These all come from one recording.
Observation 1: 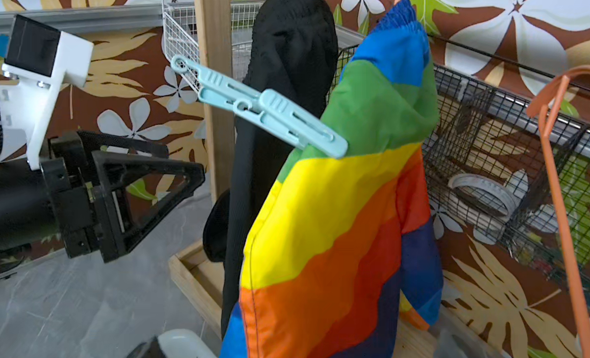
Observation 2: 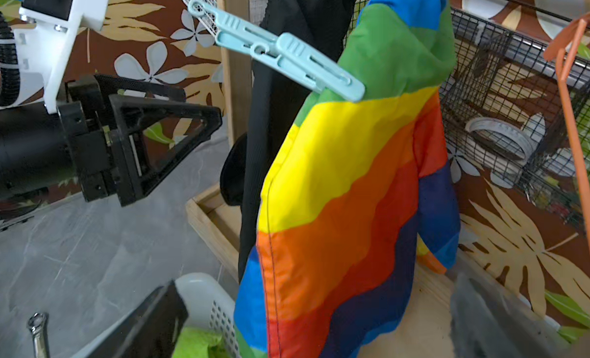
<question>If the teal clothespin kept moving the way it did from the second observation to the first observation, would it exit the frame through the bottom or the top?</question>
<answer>the bottom</answer>
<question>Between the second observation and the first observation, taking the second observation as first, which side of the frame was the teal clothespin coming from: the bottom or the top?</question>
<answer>the top</answer>
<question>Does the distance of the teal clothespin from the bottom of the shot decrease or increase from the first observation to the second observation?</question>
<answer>increase</answer>
